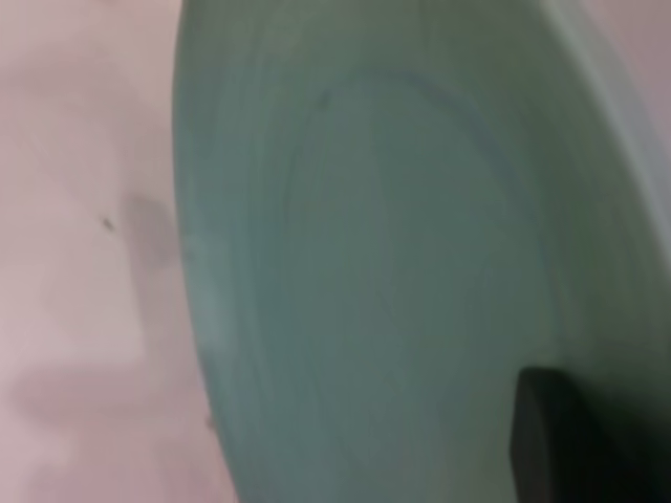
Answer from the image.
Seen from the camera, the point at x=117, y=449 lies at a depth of 37 centimetres.
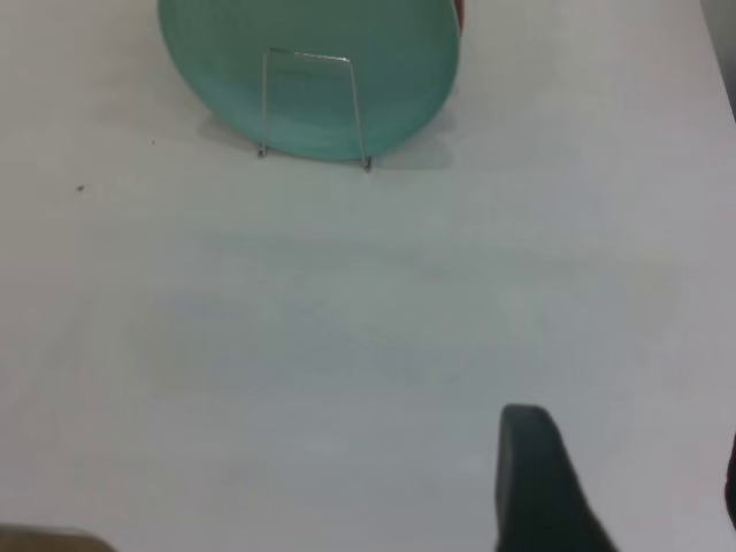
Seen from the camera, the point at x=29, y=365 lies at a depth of 45 centimetres.
